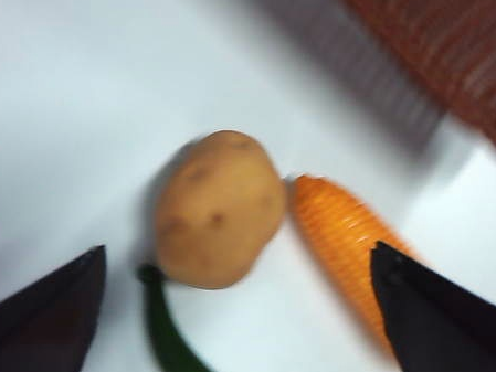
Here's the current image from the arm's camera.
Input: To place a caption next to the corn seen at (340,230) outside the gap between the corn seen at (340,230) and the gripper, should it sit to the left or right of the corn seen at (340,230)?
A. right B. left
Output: A.
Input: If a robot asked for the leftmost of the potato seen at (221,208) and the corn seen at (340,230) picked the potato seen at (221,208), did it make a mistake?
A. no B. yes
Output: A.
